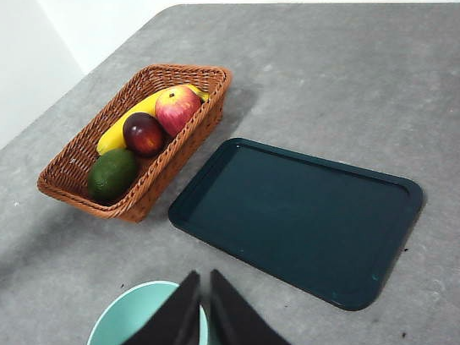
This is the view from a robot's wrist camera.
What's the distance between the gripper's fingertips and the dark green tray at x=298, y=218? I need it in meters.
0.326 m

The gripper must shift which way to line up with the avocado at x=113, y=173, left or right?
left

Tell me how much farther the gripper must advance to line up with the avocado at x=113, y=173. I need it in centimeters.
38.6 cm

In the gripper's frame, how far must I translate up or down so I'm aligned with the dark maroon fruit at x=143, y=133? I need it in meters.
down by 0.047 m

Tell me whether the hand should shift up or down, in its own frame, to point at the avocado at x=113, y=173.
down

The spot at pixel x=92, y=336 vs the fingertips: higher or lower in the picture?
lower

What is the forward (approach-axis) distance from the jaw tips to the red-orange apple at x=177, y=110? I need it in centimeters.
43.9 cm

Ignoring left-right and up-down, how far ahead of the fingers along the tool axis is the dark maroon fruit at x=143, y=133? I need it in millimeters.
433 mm

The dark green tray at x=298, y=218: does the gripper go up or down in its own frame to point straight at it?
down

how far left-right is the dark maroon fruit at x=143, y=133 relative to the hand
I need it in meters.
left by 0.085 m

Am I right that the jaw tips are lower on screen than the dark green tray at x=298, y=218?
yes

